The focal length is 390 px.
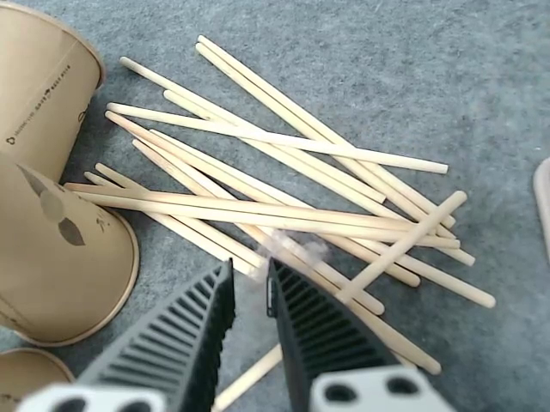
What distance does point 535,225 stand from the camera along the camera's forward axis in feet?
0.580

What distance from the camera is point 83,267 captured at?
0.536 feet

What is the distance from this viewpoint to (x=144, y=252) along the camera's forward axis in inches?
7.74

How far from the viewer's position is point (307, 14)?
0.242 m

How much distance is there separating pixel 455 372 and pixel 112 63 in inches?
10.06

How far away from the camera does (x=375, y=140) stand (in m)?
0.202

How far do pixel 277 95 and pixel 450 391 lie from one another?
0.542 ft

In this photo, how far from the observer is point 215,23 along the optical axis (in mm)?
251

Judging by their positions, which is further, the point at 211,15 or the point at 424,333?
the point at 211,15

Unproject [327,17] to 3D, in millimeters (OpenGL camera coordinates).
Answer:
(36, 113, -239)

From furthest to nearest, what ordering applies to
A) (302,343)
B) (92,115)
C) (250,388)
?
(92,115)
(250,388)
(302,343)

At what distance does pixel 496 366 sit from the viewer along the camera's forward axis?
15.8cm

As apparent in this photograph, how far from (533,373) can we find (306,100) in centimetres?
16.5

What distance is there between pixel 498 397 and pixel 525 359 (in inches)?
0.75

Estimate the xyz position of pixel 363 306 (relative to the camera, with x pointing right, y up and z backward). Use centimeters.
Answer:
(4.0, -4.4, -16.4)

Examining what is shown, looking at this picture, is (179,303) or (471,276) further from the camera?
(471,276)

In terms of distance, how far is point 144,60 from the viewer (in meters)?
0.250

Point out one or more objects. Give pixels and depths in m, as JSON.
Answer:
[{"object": "pale wooden chopsticks", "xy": [271, 192], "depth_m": 0.195}]
